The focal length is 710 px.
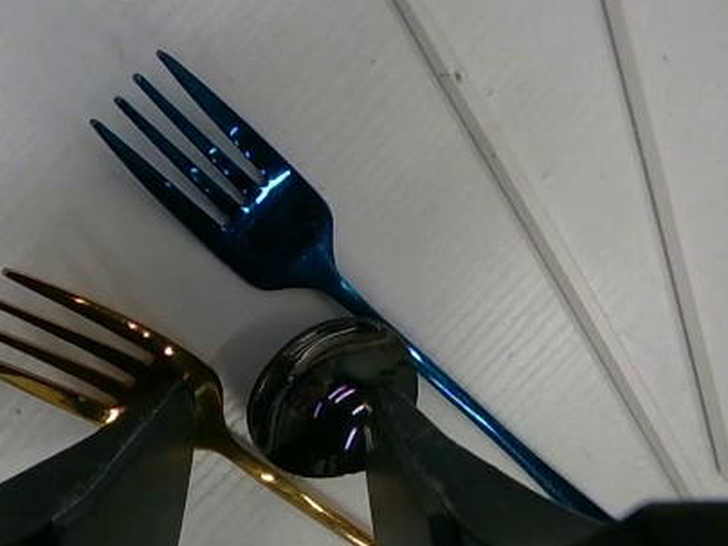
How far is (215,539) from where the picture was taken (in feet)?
0.521

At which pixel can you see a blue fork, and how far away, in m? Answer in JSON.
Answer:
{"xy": [249, 195], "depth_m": 0.137}

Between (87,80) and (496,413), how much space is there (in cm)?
12.5

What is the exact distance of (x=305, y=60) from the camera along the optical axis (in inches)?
5.38

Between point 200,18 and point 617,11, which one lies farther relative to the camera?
point 617,11

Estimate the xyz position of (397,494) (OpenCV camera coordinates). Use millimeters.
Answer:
(5, 31, 98)

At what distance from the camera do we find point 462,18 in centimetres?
14.8

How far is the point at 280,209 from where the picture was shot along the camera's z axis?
0.461 feet

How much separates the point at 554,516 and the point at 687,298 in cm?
14.0

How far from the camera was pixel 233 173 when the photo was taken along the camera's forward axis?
135mm

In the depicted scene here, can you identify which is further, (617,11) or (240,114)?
(617,11)

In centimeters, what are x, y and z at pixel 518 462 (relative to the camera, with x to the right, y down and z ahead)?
(4.1, 5.1, 19.1)

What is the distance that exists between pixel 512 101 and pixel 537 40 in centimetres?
1.4

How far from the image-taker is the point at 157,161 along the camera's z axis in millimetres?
130

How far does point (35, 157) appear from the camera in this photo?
4.75 inches

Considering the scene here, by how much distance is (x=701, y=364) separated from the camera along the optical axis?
210 millimetres

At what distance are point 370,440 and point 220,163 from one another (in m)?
0.060

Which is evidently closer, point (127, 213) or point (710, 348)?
point (127, 213)
